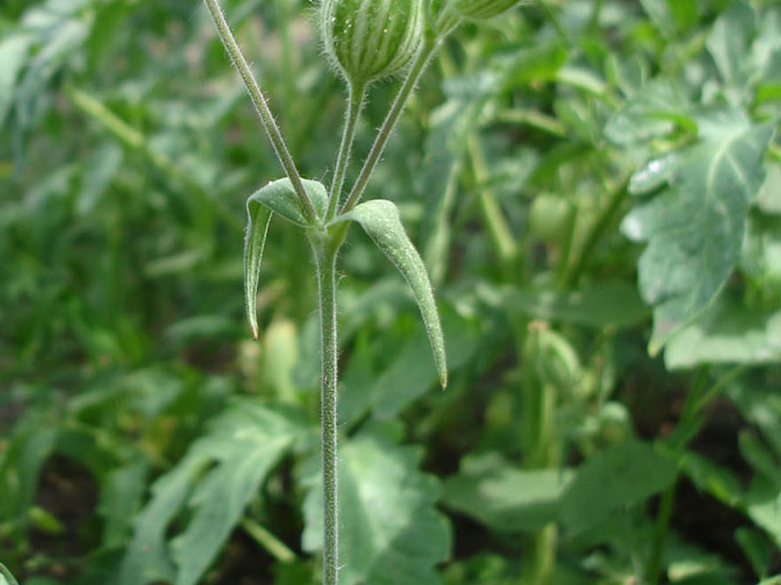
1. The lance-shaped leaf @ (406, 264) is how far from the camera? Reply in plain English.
17.4 cm, roughly.
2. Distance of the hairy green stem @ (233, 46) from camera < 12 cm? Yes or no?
no
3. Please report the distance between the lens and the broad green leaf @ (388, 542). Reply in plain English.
Around 23.5 cm.
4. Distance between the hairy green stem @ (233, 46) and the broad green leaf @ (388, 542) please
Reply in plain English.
Straight line: 9.1 cm.
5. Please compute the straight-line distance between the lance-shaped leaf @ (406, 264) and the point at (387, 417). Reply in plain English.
roughly 8.9 cm
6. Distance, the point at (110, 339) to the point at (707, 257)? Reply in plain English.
About 16.7 cm, straight-line.
